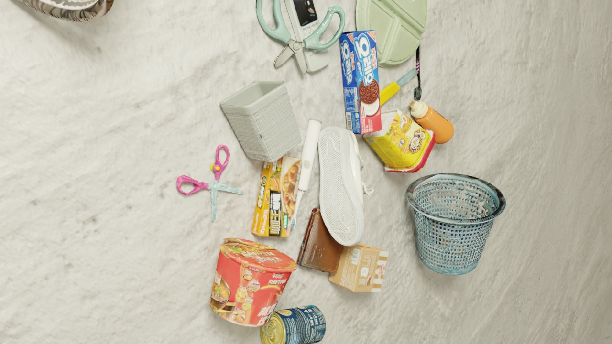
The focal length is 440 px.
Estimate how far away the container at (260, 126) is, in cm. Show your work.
Opposite edges: (246, 85), (283, 155)
Actual span ≈ 13.5 cm
Span in the image = sqrt((283 - 246)^2 + (155 - 85)^2) = 79 px
Depth = focal length * actual span / span in the image = 440 * 13.5 / 79 = 75.2 cm
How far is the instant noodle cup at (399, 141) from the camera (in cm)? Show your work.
Opposite edges: (364, 134), (419, 170)
Actual span ≈ 14.6 cm
Span in the image = sqrt((419 - 364)^2 + (170 - 134)^2) = 66 px
Depth = focal length * actual span / span in the image = 440 * 14.6 / 66 = 97.3 cm
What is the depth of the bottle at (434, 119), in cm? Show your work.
Opposite edges: (412, 100), (449, 140)
Actual span ≈ 13.5 cm
Span in the image = sqrt((449 - 412)^2 + (140 - 100)^2) = 54 px
Depth = focal length * actual span / span in the image = 440 * 13.5 / 54 = 110.0 cm
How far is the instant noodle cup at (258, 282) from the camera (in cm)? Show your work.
Opposite edges: (262, 244), (235, 323)
Actual span ≈ 14.3 cm
Span in the image = sqrt((262 - 235)^2 + (323 - 244)^2) = 83 px
Depth = focal length * actual span / span in the image = 440 * 14.3 / 83 = 75.8 cm
